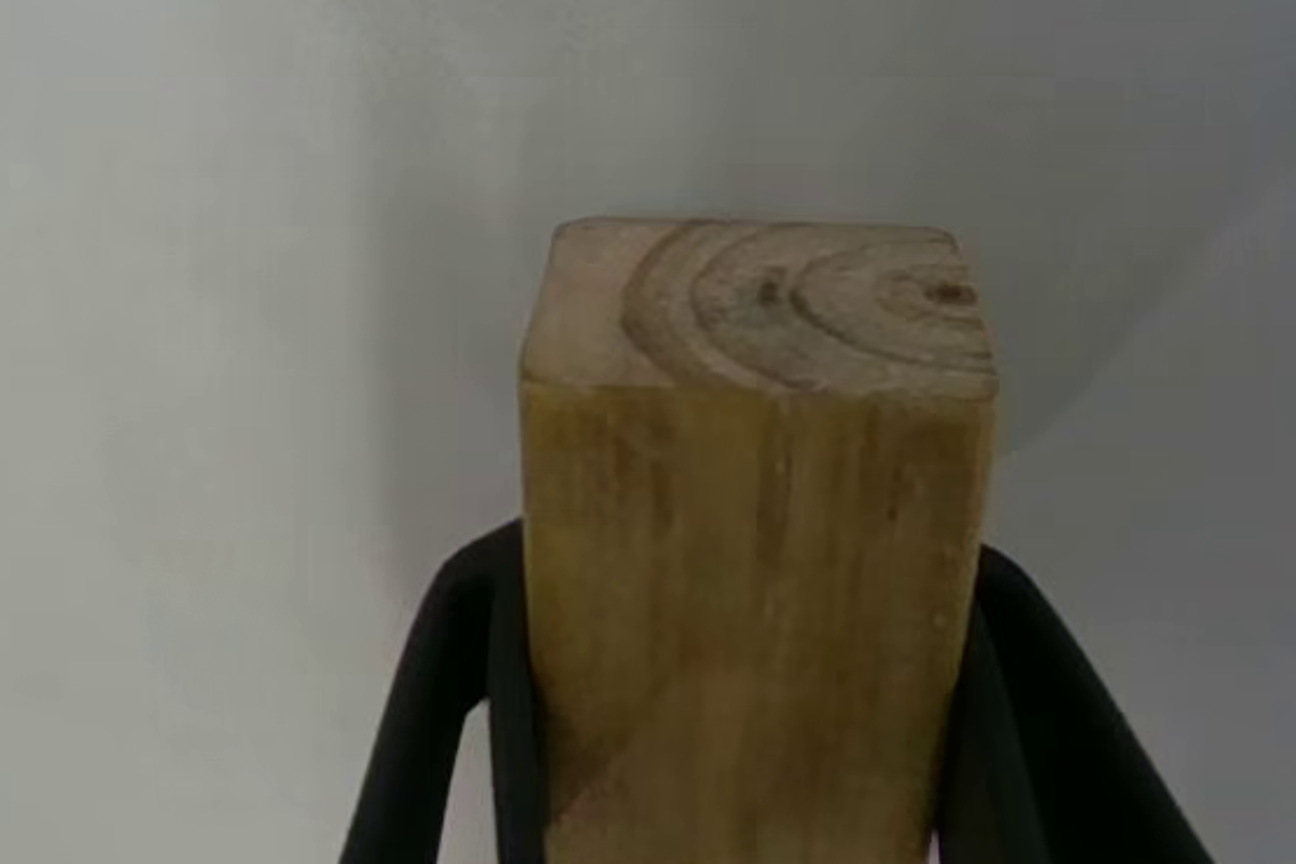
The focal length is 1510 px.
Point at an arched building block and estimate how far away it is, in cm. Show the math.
Location: (757, 692)
Edges: (527, 627), (964, 645)
Size in the image = sqrt((964 - 527)^2 + (645 - 627)^2) = 437 px
Physical size ≈ 2.9 cm
Distance = focal length * physical size / size in the image = 1510 * 2.9 / 437 = 10.0 cm
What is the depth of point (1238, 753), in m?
0.14
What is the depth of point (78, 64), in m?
0.12
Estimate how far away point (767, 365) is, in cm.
9.4
